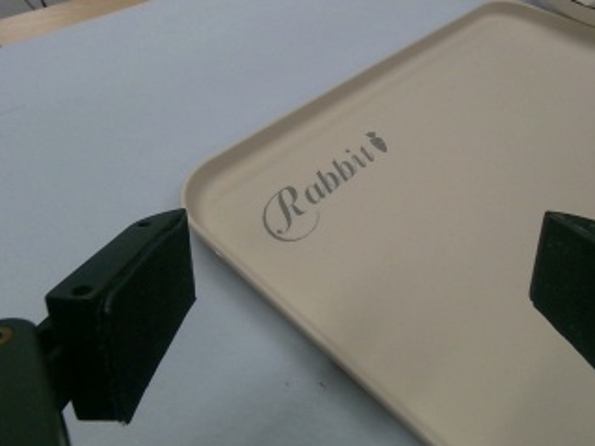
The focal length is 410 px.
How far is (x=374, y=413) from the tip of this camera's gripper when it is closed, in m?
0.081

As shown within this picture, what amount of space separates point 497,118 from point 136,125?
24.4 cm

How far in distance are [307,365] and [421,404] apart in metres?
0.048

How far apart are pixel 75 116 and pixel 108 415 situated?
0.255m

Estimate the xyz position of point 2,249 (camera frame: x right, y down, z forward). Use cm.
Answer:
(-14.6, 1.3, 20.8)

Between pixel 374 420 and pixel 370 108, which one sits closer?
pixel 374 420

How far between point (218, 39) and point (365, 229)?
22.6 centimetres

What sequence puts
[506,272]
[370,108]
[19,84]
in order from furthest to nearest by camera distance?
1. [19,84]
2. [370,108]
3. [506,272]

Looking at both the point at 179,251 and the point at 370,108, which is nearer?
the point at 179,251

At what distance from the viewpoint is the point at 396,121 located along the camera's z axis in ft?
0.877

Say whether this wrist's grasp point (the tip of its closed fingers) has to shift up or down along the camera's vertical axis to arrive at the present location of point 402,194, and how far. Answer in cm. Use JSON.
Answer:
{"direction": "up", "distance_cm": 2.4}

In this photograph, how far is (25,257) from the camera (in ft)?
0.672

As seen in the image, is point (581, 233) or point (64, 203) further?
point (64, 203)

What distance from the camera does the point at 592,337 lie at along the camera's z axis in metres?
0.078

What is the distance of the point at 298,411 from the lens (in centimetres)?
15.7

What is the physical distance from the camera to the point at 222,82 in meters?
0.299

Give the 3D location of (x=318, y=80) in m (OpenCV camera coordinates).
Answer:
(0.016, -0.106, 0.301)

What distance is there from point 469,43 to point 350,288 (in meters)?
0.270

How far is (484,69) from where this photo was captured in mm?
314

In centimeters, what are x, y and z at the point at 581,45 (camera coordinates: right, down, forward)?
(24.9, -15.6, 33.8)

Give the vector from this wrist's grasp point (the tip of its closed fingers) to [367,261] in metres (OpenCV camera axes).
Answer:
(0.018, 0.011, 0.086)

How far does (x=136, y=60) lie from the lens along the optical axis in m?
0.320

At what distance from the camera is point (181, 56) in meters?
0.322

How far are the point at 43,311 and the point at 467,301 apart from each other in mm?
192

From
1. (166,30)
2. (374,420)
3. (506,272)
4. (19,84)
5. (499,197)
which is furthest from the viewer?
(166,30)

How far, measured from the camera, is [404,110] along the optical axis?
0.904 ft

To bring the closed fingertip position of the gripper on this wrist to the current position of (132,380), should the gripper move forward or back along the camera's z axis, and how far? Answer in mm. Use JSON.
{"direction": "back", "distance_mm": 38}
